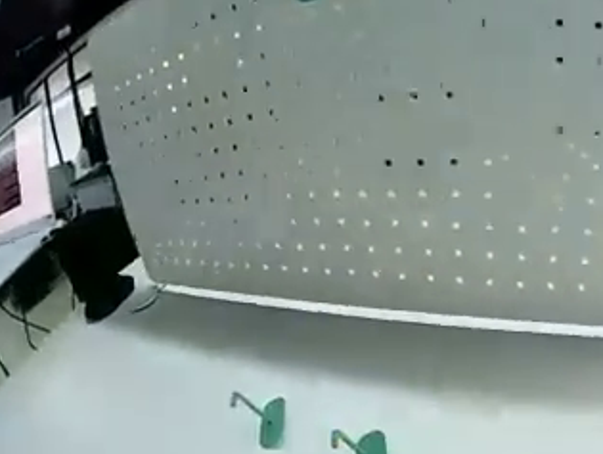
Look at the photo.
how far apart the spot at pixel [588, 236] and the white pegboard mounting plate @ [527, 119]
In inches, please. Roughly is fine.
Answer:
4
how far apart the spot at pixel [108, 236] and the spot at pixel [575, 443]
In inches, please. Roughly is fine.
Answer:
110
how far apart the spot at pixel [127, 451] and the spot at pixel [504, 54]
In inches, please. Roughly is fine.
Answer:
17
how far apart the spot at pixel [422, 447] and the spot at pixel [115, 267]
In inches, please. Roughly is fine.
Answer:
107
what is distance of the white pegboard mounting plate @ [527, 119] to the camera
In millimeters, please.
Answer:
240
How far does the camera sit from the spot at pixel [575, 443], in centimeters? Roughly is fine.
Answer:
19
